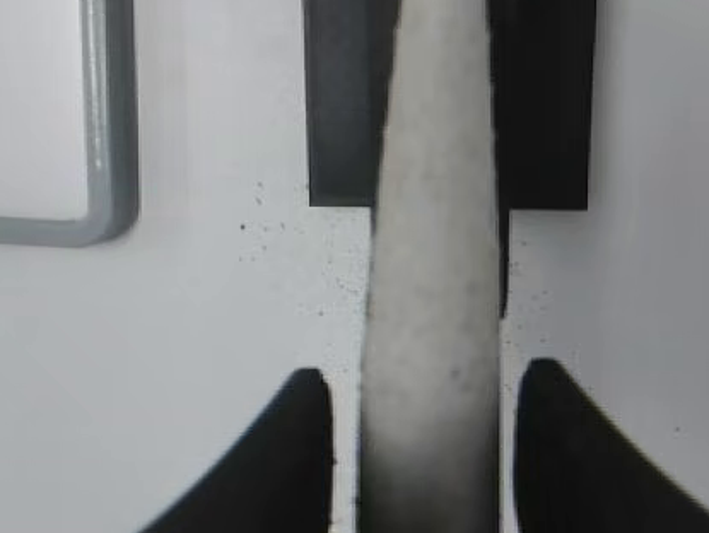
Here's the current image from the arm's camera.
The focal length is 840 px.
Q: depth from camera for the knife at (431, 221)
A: 97 mm, roughly.
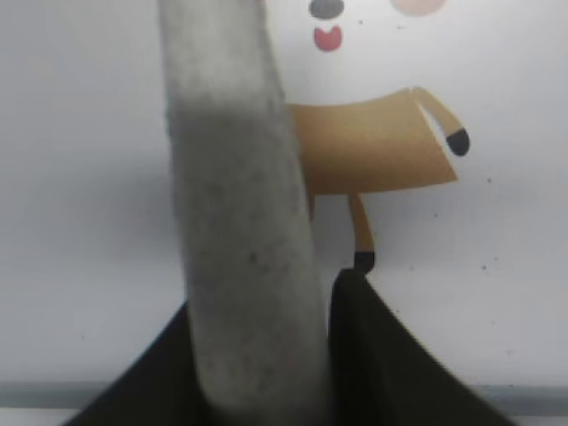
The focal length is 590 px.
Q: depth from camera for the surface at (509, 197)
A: 146 mm, roughly.
